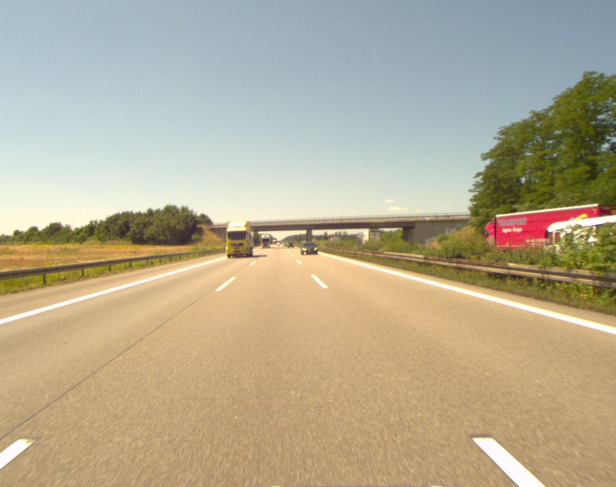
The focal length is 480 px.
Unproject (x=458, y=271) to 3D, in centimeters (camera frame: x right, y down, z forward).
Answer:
(561, 110, 1865)

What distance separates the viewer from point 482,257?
19.1 metres

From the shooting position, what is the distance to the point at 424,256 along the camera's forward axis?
22699 mm

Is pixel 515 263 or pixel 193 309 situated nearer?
pixel 193 309

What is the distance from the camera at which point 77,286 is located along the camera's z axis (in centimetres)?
1952

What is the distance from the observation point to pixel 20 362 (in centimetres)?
664

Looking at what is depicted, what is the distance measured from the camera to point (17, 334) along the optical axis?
29.1ft

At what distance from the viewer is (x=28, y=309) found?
41.5 feet

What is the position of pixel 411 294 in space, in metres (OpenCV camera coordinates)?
(2.94, 1.50, 14.09)

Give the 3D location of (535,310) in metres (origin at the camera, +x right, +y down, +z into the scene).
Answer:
(4.93, 1.47, 10.82)

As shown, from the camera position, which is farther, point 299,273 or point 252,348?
point 299,273

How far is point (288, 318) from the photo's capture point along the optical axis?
10.3m

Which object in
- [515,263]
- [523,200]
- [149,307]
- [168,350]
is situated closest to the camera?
[168,350]

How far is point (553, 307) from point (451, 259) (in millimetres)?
7536

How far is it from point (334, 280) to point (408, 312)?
8.63 m

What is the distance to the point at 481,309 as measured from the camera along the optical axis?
11044mm

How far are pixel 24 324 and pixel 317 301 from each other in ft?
23.3

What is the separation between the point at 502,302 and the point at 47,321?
10757 mm

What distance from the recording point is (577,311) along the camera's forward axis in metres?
10.2

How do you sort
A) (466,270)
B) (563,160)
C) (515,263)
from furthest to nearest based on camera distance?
(563,160) → (466,270) → (515,263)

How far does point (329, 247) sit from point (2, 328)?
183 ft

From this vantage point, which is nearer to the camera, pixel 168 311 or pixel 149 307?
pixel 168 311

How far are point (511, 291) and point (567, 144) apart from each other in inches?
2061
